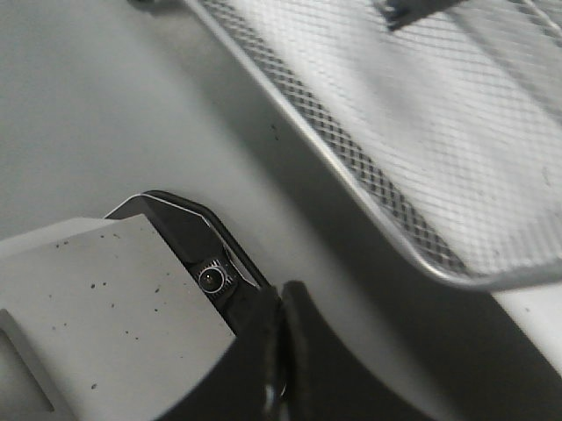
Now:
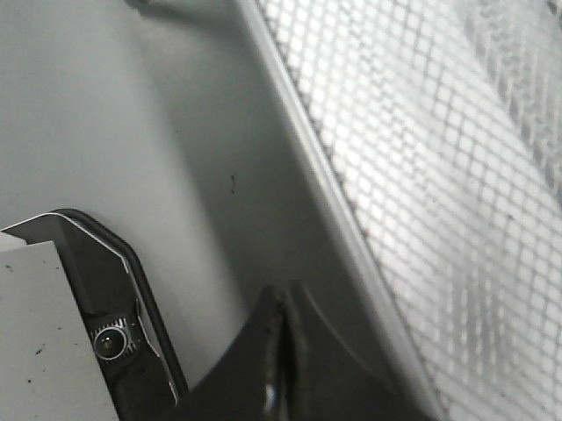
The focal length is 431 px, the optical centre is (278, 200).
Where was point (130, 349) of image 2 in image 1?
[228, 281]
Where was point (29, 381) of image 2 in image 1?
[156, 310]
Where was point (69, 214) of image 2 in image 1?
[151, 194]
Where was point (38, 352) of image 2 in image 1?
[156, 291]
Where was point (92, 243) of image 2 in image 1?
[175, 211]
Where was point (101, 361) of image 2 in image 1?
[209, 295]
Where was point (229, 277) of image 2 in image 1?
[295, 210]
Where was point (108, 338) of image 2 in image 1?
[208, 276]
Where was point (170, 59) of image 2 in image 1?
[189, 40]
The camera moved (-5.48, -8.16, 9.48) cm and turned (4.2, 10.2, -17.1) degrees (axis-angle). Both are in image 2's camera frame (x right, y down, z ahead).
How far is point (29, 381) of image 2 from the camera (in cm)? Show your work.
Match in image 1: (156, 310)
Lens distortion: small
With the camera's turn undone = (156, 310) rotated by (-4.2, -10.2, 17.1) degrees = (30, 297)
Parallax in y = 297 - 381 = -84 px
Pixels from centre = 297 - 200 = 97 px
Depth = (focal length · move down - pixels from centre · move ahead) / parallax = (431 · (-8.16) - 97 · 9.48) / (-84) = (-3516.96 - 919.56) / (-84) = -4436.52 / (-84) = 52.8 cm
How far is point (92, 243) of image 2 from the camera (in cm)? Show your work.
Match in image 1: (175, 211)
Lens distortion: small
With the camera's turn undone = (175, 211) rotated by (-4.2, -10.2, 17.1) degrees = (87, 199)
Parallax in y = 199 - 243 = -44 px
Pixels from centre = 199 - 200 = -1 px
Depth = (focal length · move down - pixels from centre · move ahead) / parallax = (431 · (-8.16) - (-1) · 9.48) / (-44) = (-3516.96 - (-9.48)) / (-44) = -3507.48 / (-44) = 79.7 cm
